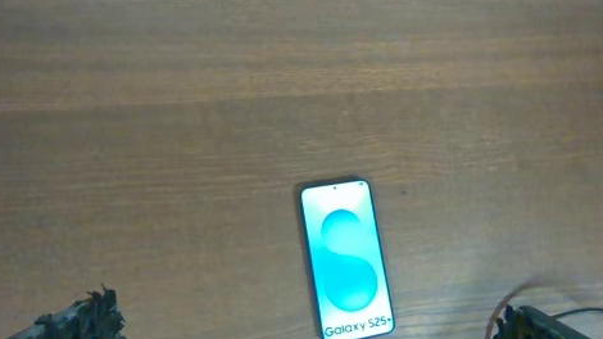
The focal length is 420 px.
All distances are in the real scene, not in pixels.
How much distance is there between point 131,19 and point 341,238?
12.65 inches

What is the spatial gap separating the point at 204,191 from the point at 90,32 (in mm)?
207

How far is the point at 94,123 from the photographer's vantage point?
42.7 centimetres

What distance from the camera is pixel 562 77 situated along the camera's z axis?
509 millimetres

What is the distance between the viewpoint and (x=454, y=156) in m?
0.47

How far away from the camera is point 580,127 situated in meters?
0.50

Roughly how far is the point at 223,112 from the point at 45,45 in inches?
7.57

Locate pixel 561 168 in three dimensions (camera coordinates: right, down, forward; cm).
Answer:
(31.1, -0.1, 48.3)

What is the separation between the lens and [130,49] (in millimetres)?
447

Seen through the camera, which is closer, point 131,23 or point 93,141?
point 93,141

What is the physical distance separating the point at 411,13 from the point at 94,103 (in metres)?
0.37

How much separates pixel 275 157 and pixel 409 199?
15.4 cm

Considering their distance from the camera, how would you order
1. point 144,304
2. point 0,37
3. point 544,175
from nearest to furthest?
1. point 144,304
2. point 0,37
3. point 544,175

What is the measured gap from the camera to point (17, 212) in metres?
0.40

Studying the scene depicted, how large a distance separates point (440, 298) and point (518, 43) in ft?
1.08

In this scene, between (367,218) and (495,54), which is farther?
(495,54)

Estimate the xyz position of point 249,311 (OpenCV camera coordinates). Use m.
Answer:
(-0.051, 0.139, 0.408)

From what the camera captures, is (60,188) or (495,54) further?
(495,54)

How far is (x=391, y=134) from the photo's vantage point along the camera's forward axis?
18.30 inches

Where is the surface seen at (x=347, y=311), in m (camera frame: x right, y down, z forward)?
(0.046, 0.141, 0.410)

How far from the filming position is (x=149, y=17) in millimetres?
457

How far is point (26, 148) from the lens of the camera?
41.4 centimetres

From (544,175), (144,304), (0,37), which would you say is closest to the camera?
(144,304)
